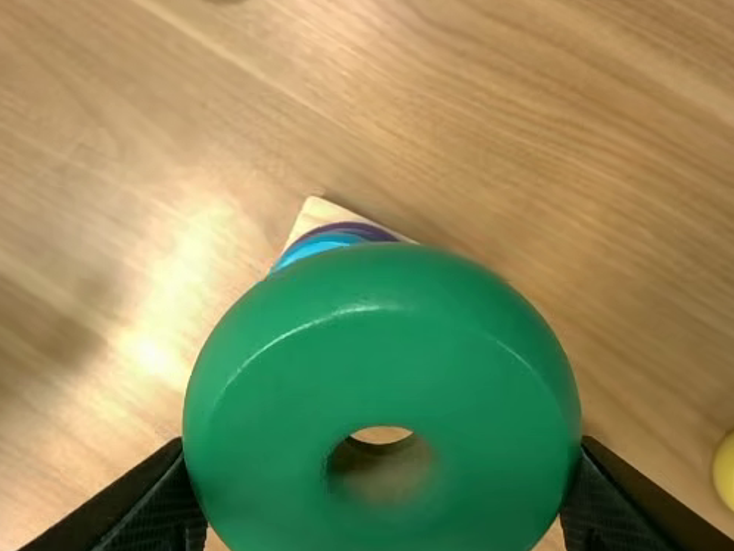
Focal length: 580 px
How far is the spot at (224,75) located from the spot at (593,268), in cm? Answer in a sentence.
The actual distance between the spot at (224,75) and the spot at (593,268) is close to 22.4 centimetres.

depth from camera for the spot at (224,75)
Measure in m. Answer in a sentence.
From the lens, the spot at (224,75) is about 0.310 metres away.

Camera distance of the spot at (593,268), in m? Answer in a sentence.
The range from the camera to the spot at (593,268) is 0.300 metres.

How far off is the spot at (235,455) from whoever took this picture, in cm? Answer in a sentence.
The distance between the lens and the spot at (235,455) is 8.7 centimetres.

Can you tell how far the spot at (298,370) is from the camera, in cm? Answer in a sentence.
Relative to the camera, the spot at (298,370) sits at a depth of 8.2 centimetres.

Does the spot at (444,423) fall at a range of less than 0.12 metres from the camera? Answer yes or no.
yes

